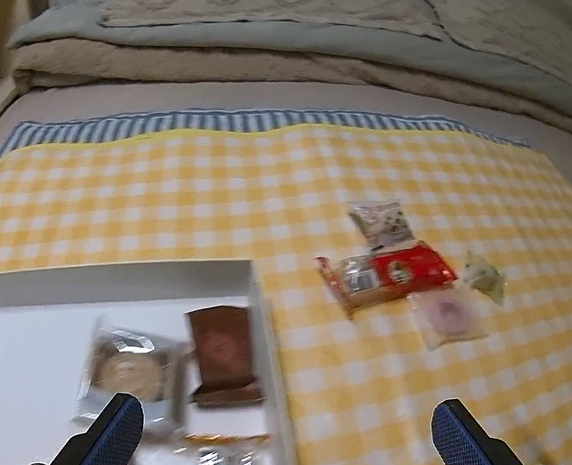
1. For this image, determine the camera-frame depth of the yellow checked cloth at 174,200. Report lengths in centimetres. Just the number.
36.5
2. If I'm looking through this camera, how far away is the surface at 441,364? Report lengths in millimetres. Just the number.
267
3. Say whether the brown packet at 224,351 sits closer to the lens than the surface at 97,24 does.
Yes
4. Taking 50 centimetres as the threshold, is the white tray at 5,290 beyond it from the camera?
No
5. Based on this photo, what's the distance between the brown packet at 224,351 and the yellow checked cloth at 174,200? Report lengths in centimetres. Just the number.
18.6
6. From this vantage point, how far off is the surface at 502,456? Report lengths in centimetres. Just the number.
6.2
